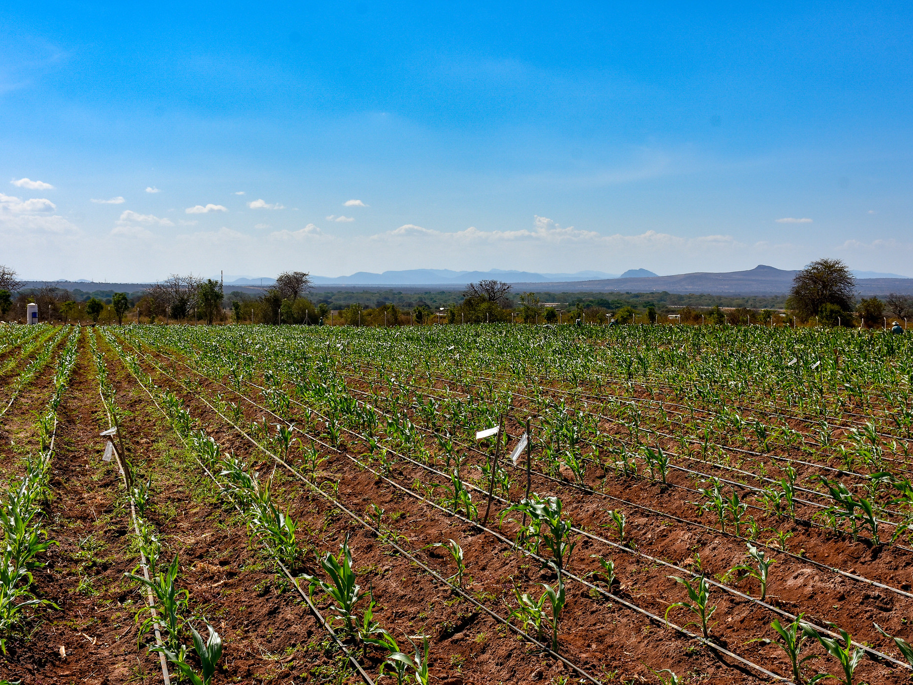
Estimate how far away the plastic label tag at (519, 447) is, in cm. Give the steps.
Endpoints: (528, 435), (512, 461)
Real span ≈ 27.8 cm
Span in pixels = √((528 - 512)² + (461 - 435)²) = 31 px
Focal length ≈ 580 px
Distance from the camera = focal length × real span / span in pixels = 580 × 27.8 / 31 = 520.1 cm
